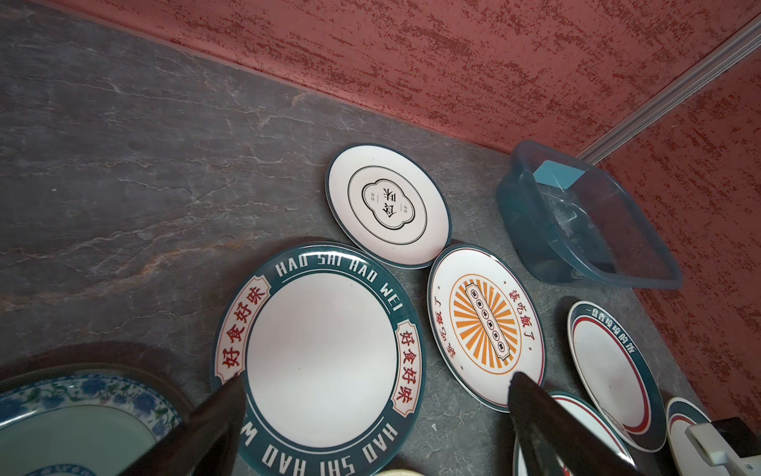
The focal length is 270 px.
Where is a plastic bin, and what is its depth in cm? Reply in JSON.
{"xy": [535, 230], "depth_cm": 39.9}
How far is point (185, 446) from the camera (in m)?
0.066
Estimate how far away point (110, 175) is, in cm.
23.3
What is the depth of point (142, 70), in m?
0.298
